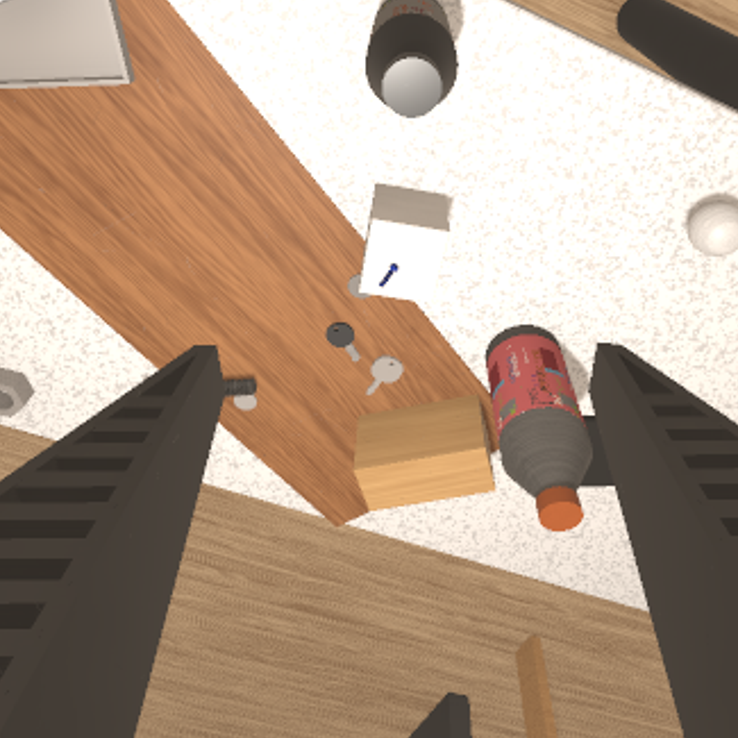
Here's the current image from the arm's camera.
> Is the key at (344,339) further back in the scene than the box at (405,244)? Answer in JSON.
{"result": true}
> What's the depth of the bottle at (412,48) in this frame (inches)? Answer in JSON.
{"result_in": 12.9}
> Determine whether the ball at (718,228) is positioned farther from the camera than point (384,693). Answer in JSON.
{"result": false}
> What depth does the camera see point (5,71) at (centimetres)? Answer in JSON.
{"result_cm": 46.4}
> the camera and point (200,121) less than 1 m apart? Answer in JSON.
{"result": true}
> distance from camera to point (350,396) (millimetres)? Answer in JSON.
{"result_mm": 640}
